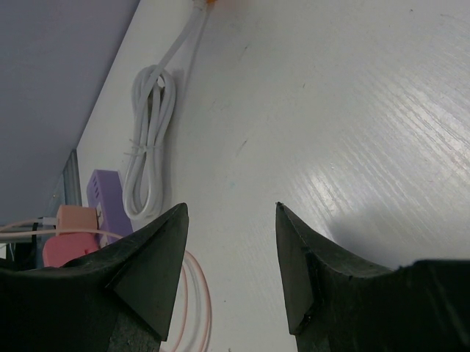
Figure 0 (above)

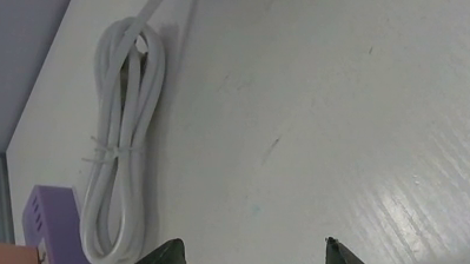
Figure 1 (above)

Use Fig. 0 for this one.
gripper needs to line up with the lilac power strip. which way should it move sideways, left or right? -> left
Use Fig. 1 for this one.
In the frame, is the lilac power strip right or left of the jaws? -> left
